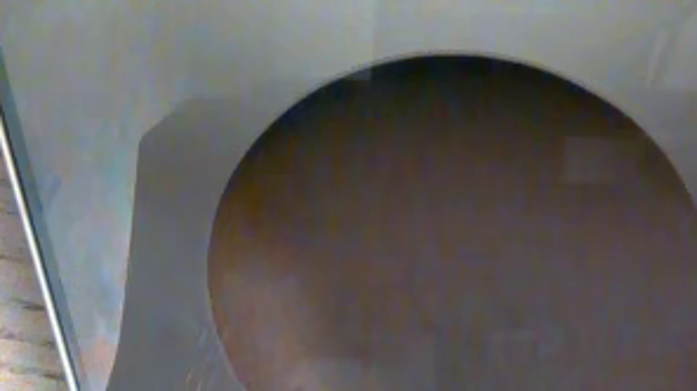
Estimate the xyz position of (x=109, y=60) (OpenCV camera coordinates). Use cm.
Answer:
(-2.0, -1.1, 7.1)

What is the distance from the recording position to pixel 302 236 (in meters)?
0.07

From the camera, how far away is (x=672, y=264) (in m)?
0.07

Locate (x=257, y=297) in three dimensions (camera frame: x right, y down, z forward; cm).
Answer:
(-0.8, 1.0, 7.5)

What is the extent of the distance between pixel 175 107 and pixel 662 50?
42 millimetres

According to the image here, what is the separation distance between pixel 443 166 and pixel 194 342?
0.102ft

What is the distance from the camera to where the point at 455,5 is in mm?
64

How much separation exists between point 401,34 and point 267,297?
1.10 inches

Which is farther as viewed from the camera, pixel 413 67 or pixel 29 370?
pixel 29 370

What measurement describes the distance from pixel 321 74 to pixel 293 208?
13mm

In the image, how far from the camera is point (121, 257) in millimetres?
77

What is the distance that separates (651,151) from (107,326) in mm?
55

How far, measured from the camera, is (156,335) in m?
0.08

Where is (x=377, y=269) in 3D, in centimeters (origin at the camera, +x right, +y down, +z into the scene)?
(0.3, 0.7, 7.2)

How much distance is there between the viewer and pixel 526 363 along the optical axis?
0.237 ft

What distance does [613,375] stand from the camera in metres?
0.07

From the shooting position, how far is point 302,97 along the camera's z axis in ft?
0.22

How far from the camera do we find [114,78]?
71 mm

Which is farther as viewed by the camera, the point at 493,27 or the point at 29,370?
the point at 29,370
